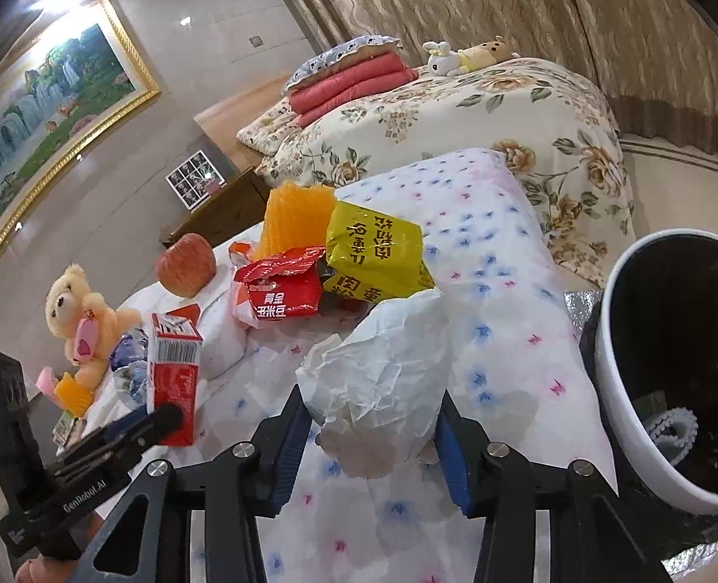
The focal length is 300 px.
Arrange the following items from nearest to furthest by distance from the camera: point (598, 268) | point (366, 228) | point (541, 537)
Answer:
point (541, 537), point (366, 228), point (598, 268)

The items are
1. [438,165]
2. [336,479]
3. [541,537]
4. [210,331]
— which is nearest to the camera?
[541,537]

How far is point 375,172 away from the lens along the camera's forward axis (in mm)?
985

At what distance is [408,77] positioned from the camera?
3.562 ft

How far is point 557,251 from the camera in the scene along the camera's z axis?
0.706 meters

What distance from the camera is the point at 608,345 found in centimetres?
11.8

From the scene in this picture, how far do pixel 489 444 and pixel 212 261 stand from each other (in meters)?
0.411

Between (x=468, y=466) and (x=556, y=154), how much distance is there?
0.769m

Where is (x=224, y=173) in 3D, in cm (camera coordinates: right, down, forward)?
(-71.1, -63.5, 141.2)

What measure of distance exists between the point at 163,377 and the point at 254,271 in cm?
9.4

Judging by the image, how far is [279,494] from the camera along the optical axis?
6.6 cm

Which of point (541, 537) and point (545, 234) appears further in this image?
point (545, 234)

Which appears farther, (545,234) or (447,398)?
(545,234)

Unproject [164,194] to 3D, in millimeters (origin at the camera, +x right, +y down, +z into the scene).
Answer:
(-1045, -543, 1331)

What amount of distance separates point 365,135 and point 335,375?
1.010m

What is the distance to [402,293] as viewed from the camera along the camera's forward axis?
154mm

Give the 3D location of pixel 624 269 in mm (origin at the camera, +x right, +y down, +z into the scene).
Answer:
(176, -19, 144)

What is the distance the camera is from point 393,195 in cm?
30.8

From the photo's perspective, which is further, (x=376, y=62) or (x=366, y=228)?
(x=376, y=62)

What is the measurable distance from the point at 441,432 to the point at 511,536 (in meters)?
0.051

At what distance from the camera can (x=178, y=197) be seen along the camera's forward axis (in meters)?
1.388

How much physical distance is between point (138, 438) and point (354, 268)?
160 mm

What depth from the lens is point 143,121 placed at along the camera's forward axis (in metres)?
1.139
